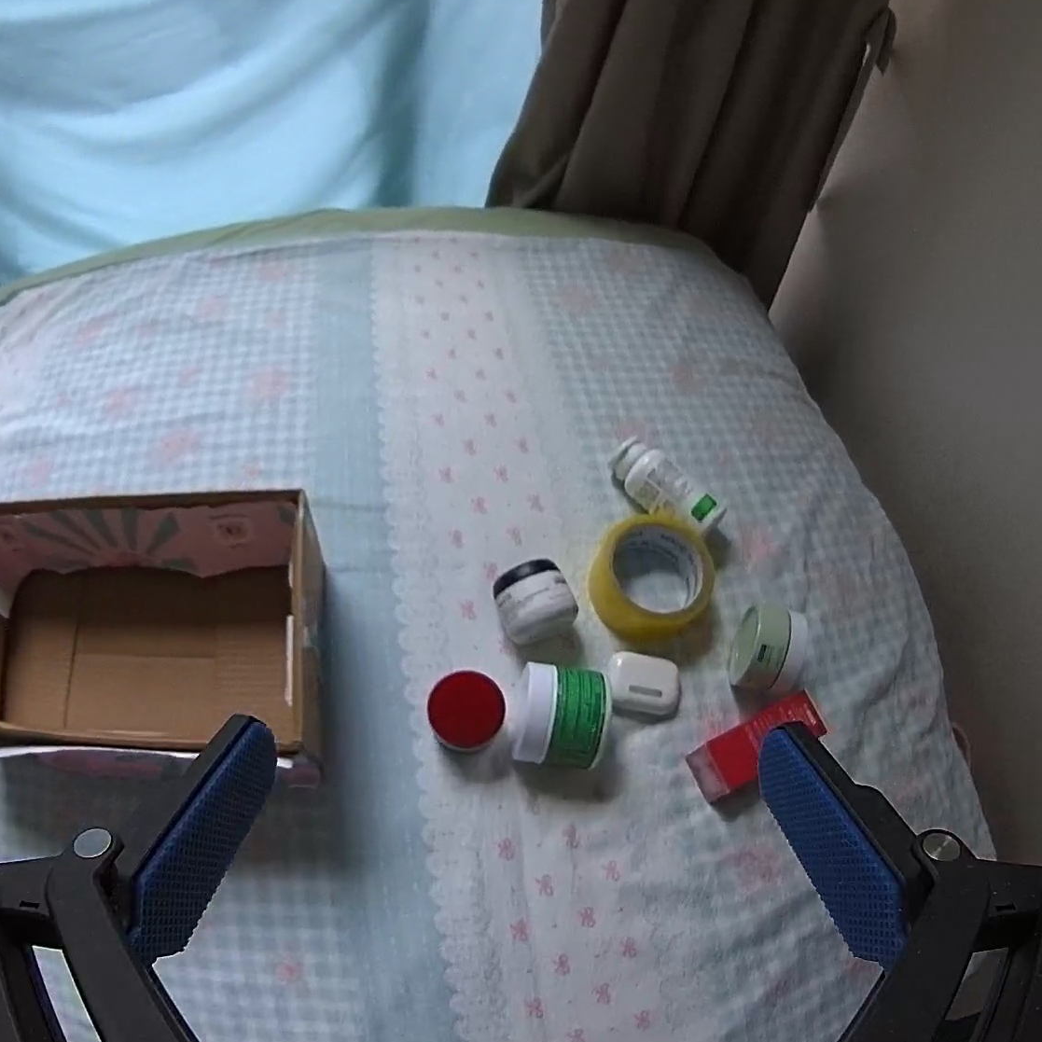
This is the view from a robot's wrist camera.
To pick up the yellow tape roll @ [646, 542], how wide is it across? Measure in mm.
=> 101mm
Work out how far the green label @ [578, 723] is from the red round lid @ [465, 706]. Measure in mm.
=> 76mm
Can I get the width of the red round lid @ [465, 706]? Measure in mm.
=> 52mm
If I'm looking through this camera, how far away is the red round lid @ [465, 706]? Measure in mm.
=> 372mm
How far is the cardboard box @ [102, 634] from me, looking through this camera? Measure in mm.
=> 374mm
